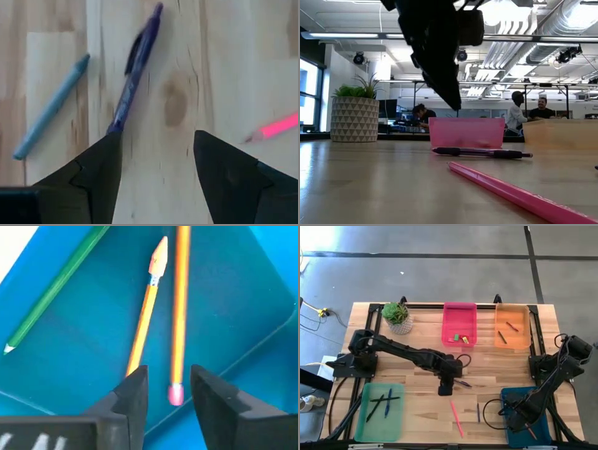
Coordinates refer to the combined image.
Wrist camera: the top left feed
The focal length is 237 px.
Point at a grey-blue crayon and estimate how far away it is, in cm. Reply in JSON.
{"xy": [50, 108], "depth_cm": 17.0}
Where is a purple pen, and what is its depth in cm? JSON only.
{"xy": [135, 66], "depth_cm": 17.4}
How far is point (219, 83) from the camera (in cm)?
18.7
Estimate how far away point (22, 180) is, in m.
0.167
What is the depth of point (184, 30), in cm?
18.8
